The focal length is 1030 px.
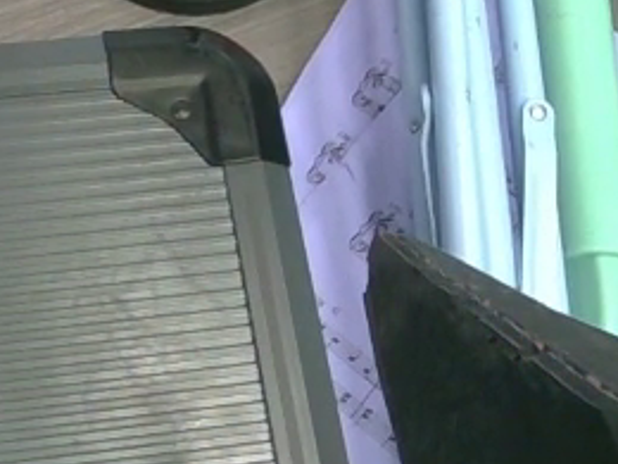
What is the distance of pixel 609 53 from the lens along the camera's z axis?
1.444 feet

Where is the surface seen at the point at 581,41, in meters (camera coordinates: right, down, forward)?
(0.106, -0.077, 0.435)

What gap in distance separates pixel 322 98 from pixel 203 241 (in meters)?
0.167

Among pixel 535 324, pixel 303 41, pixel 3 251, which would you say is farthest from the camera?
pixel 303 41

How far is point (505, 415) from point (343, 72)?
34.4cm

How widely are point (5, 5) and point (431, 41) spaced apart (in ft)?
0.585

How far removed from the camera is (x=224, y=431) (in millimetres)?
269

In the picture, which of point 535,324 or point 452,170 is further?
point 452,170

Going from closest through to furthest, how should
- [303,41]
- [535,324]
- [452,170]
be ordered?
1. [535,324]
2. [452,170]
3. [303,41]

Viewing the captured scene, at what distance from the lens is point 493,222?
371 mm

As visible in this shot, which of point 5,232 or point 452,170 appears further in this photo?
point 452,170

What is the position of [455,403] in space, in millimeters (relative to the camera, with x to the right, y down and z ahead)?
(15, 19, 122)

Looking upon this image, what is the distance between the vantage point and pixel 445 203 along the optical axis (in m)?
0.365

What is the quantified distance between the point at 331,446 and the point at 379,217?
0.153m

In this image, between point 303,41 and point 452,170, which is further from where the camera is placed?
point 303,41

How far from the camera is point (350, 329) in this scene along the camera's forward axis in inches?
15.77

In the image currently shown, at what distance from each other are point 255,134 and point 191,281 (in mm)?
47

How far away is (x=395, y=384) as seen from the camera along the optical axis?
0.473 feet

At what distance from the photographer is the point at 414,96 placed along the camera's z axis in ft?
1.324

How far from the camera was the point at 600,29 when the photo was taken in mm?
440

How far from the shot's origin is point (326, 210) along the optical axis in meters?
0.417

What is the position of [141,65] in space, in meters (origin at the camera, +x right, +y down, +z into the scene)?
(-0.048, -0.047, 0.290)

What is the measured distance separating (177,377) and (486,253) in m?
0.136
